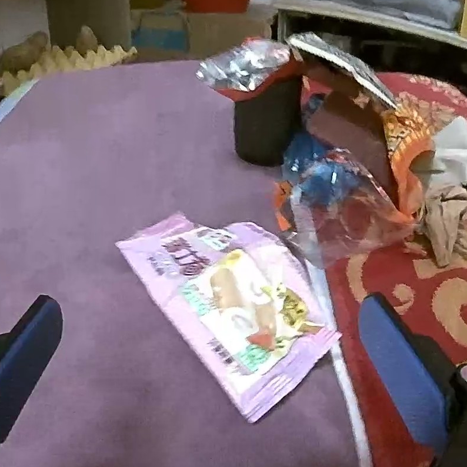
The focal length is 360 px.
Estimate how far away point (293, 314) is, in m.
0.159
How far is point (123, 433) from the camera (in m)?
0.132
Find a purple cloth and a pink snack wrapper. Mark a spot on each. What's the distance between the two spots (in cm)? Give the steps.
Purple cloth: at (127, 460), depth ≈ 12.1 cm
Pink snack wrapper: at (232, 290), depth ≈ 16.9 cm
Offset in the image plane ≈ 8.1 cm
Depth offset = 16.9 - 12.1 = 4.8 cm
Total distance = √(offset in the image plane² + depth offset²) = √(8.1² + 4.8²) = 9.4 cm
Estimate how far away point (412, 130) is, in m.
0.234
